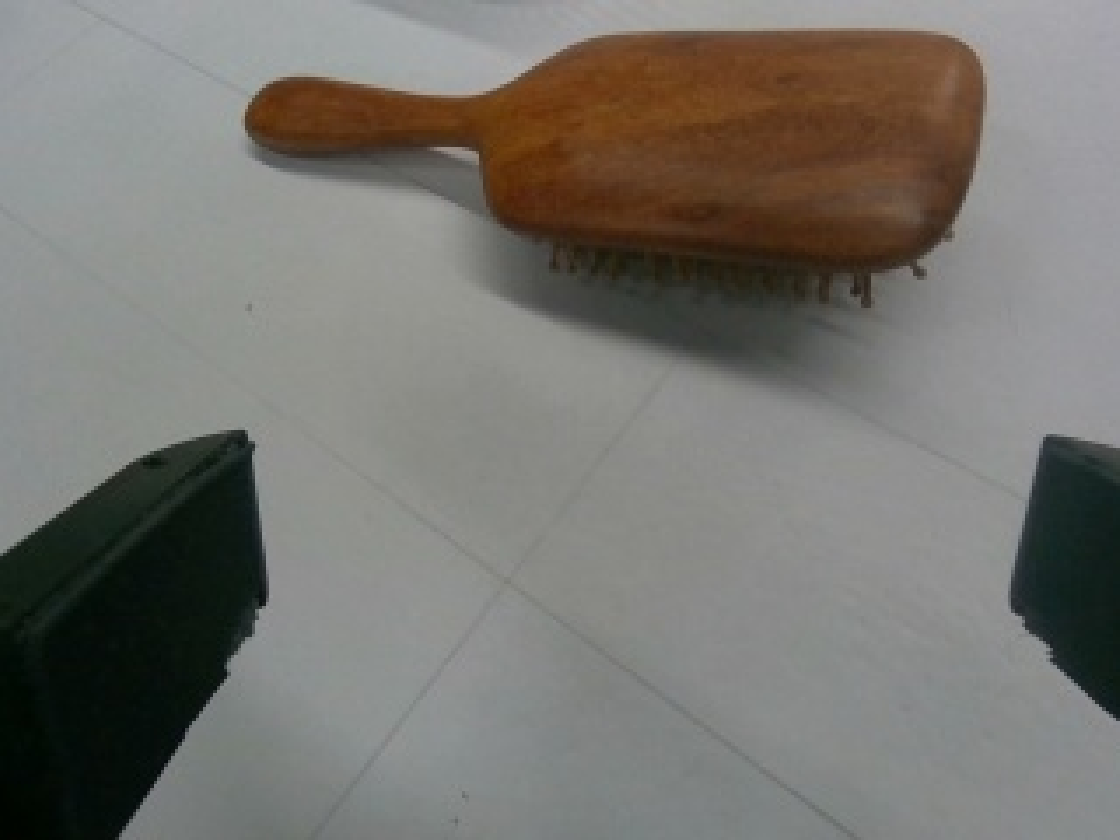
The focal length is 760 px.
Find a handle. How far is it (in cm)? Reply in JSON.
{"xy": [313, 113], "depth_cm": 26.1}
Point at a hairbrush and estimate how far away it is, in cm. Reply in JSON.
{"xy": [722, 159], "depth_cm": 19.0}
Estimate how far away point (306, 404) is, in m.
0.231
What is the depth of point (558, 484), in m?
0.210
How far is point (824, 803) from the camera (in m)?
0.169
